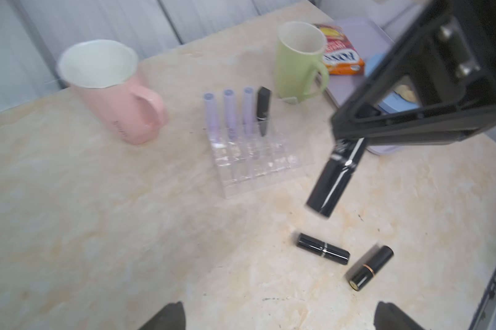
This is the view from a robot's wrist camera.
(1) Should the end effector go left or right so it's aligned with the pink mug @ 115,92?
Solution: left
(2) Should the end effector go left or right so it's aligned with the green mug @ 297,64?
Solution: right
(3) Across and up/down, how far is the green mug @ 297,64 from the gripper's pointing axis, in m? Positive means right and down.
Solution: 0.039, -0.110
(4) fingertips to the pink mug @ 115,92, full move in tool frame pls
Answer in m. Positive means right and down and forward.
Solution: -0.185, -0.076, 0.203
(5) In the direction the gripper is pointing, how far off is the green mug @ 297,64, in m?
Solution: 0.326
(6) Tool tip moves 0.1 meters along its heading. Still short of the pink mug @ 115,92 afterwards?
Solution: yep
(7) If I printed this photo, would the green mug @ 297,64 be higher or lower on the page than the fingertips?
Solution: higher
